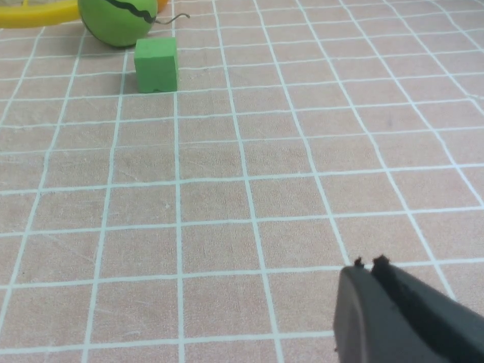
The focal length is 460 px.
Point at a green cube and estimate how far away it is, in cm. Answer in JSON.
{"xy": [156, 50], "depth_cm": 40.5}
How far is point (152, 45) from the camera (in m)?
0.41
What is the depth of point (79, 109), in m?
0.41
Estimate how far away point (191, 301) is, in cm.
26.5
